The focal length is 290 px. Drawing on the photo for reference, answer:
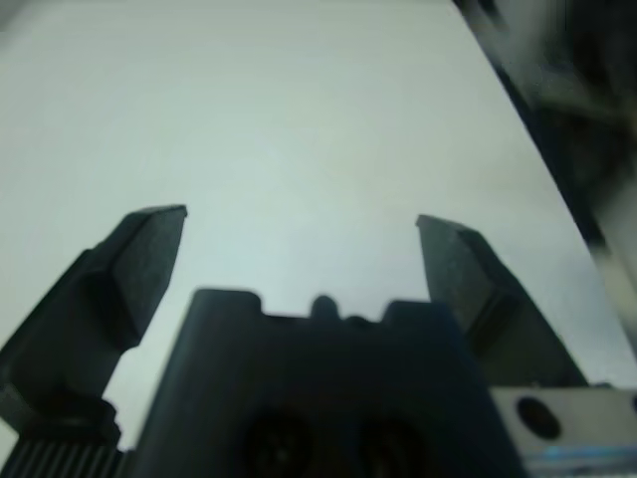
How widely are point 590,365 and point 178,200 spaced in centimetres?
36.9

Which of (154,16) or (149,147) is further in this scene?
(154,16)

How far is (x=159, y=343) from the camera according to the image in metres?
0.227

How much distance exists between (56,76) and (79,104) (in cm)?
9.2

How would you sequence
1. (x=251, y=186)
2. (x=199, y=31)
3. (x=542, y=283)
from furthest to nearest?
(x=199, y=31) → (x=251, y=186) → (x=542, y=283)

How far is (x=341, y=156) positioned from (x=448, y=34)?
319 millimetres

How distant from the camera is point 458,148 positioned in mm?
319

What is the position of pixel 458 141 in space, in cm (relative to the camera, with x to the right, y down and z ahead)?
(17.1, -10.9, 32.4)

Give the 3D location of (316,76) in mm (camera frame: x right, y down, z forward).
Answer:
(16, -222, 395)

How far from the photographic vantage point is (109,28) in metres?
0.479

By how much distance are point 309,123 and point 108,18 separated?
450mm

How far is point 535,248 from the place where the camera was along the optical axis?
252 millimetres

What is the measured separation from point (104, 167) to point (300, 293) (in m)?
0.261

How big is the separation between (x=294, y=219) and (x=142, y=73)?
330mm

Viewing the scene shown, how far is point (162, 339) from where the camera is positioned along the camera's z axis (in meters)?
0.228

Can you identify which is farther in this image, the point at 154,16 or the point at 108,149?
the point at 154,16

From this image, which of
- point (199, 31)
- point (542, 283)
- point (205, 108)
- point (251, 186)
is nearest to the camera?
point (542, 283)

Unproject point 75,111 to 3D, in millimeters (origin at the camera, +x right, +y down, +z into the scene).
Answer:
(-293, -166, 371)

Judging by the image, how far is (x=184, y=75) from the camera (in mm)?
403

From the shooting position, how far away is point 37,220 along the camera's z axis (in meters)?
0.288

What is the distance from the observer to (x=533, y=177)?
0.293 metres

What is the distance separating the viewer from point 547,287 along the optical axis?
0.233 metres

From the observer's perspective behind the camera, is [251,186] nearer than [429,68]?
Yes
